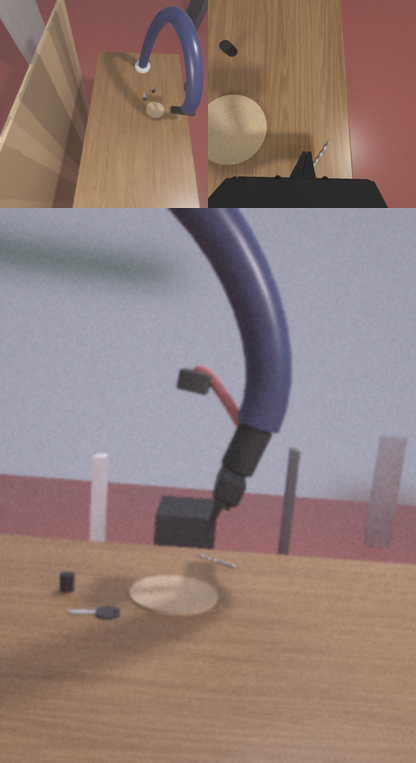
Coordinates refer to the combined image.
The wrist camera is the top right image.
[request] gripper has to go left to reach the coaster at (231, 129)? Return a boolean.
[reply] True
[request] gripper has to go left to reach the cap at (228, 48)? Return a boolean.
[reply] True
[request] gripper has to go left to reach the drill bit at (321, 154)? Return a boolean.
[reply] False
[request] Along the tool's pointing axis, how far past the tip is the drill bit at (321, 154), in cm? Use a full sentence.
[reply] The drill bit at (321, 154) lies ahead of the gripper tips, along the gripper axis, by 3.4 cm.
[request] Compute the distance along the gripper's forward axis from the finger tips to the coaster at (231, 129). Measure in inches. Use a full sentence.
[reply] The remaining forward travel before the fingers are even with the coaster at (231, 129) is 1.5 in.
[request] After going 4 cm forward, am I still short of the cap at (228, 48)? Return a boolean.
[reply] True
